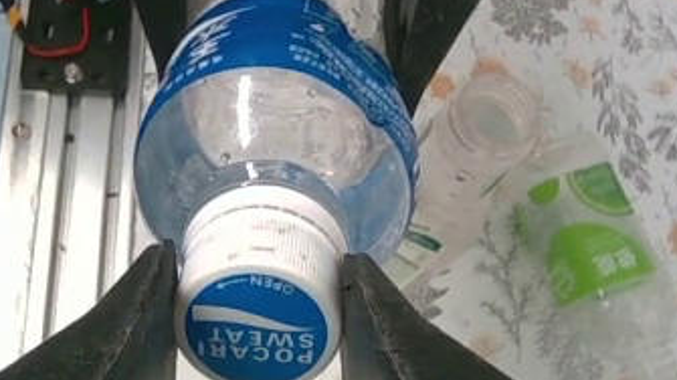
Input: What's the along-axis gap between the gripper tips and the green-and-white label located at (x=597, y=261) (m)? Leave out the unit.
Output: 0.177
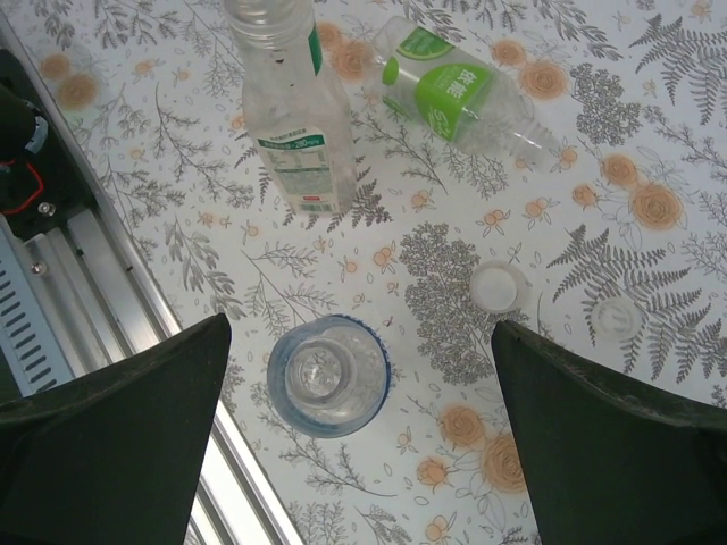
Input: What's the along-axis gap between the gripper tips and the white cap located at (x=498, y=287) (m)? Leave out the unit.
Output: 0.134
